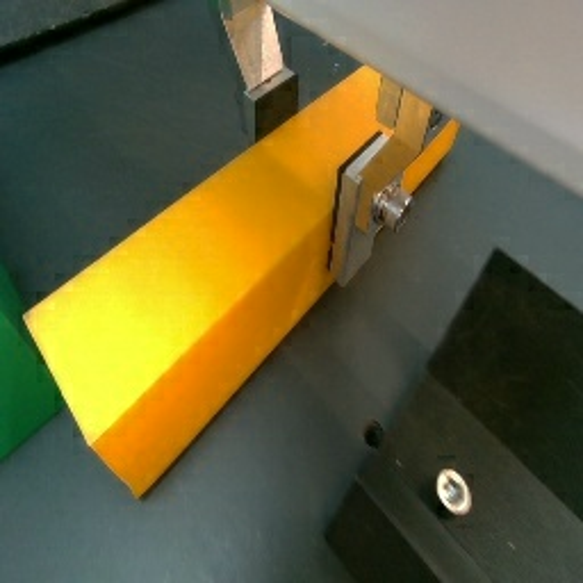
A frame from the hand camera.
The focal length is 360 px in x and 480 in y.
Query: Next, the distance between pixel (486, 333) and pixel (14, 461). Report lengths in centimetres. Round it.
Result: 16cm
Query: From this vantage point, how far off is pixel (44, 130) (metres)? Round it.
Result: 0.19m
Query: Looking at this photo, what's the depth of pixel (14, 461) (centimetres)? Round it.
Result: 11cm
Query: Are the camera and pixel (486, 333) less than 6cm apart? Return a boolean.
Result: false
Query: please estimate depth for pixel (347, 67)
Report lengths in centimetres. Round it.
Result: 24cm
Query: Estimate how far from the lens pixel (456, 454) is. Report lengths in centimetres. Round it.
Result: 12cm
